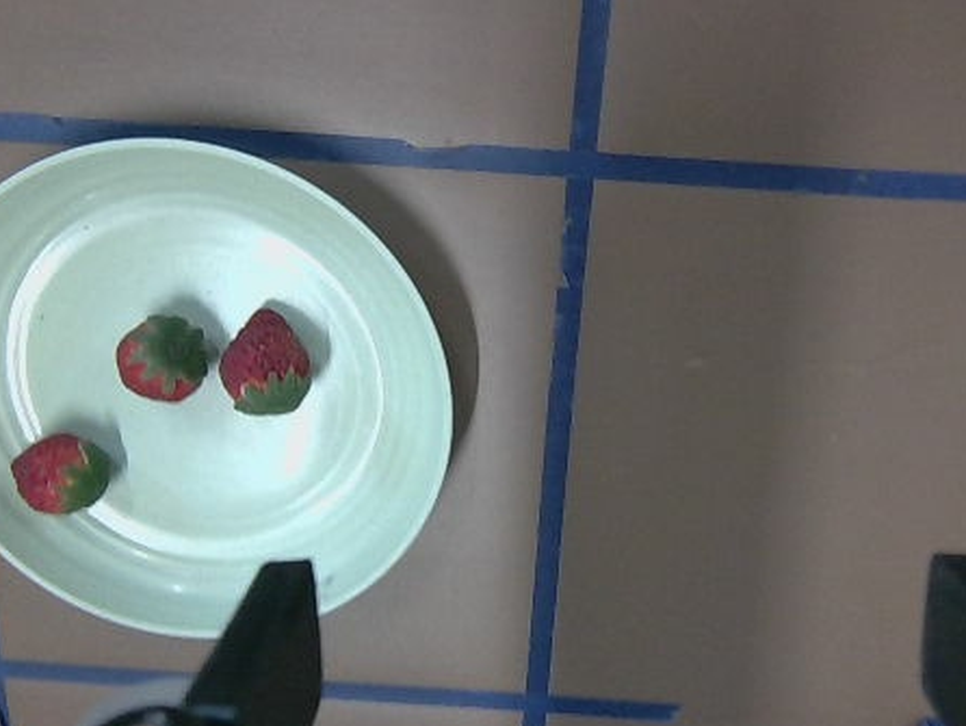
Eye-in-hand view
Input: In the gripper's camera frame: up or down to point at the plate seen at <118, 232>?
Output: up
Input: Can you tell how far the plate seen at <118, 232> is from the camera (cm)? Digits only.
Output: 36.6
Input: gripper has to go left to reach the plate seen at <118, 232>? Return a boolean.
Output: True
